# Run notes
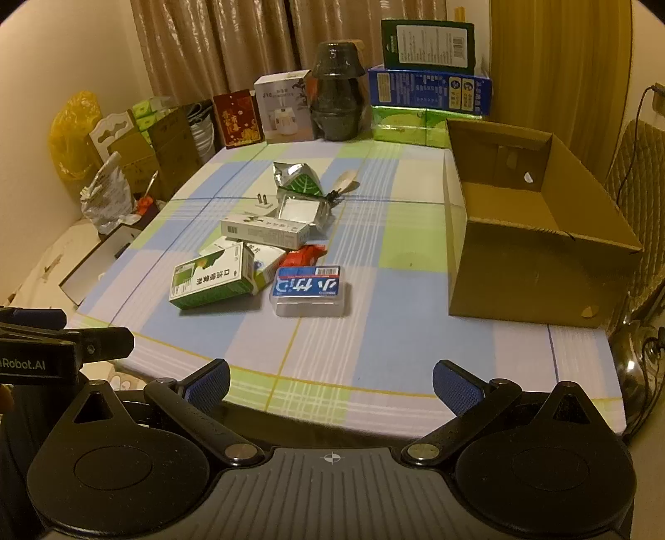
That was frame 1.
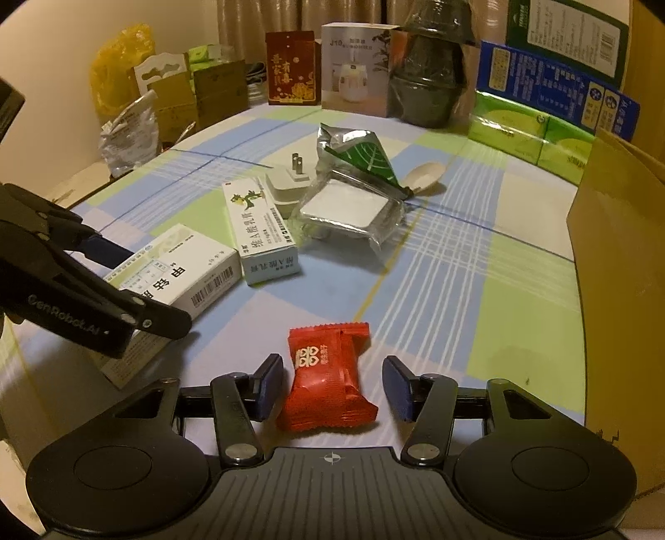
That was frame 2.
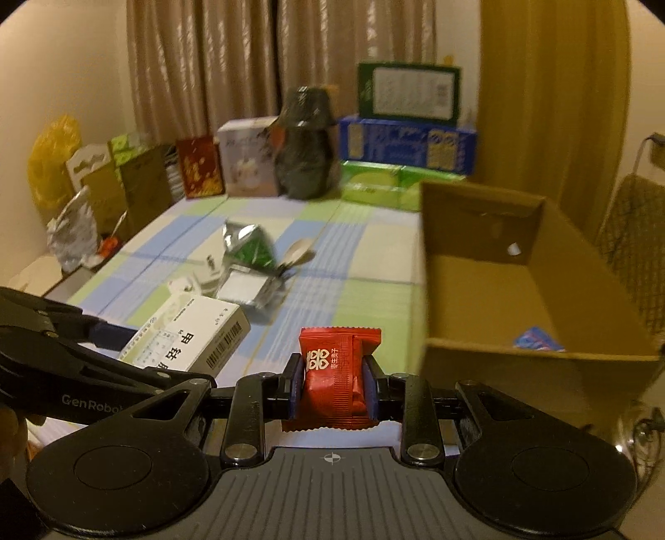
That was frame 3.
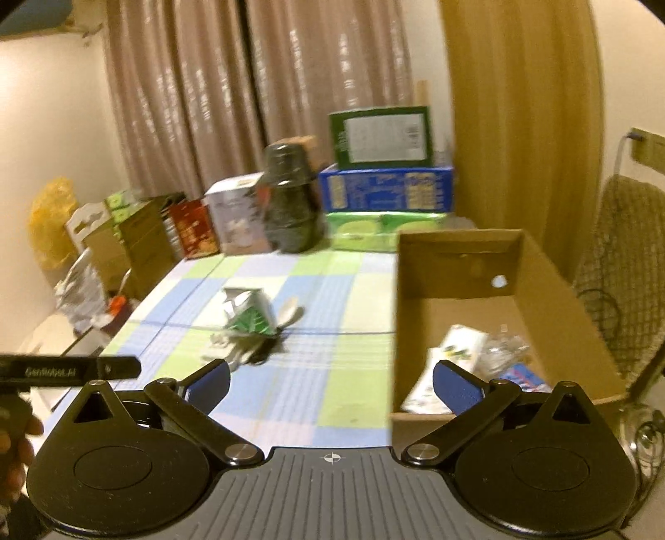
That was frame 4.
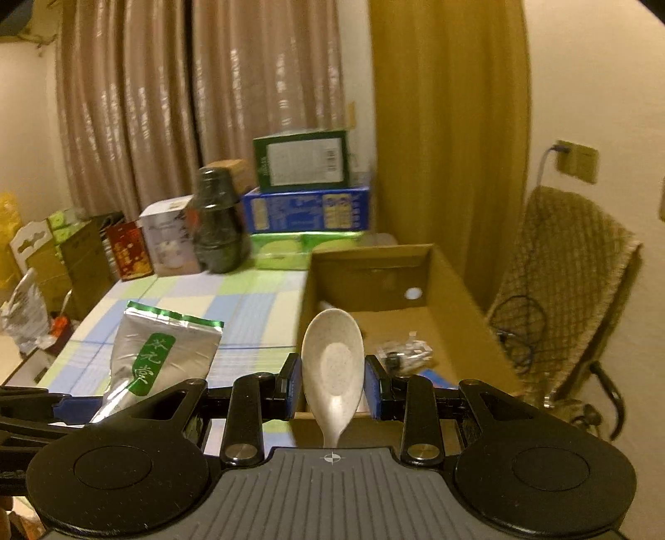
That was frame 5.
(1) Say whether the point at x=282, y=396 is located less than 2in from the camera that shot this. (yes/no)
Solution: No
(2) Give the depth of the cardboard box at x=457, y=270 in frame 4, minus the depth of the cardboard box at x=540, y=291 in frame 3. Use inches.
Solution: 3.0in
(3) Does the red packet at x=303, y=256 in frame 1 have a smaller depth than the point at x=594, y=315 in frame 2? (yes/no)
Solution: No
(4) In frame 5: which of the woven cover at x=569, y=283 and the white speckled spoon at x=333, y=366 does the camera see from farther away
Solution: The woven cover
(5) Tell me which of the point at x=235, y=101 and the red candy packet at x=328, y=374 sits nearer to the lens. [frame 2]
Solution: The red candy packet at x=328, y=374
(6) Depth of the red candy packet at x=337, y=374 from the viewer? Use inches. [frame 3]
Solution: 5.0in
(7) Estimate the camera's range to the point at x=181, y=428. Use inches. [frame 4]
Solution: 2.5in
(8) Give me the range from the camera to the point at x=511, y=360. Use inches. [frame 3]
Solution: 6.5in
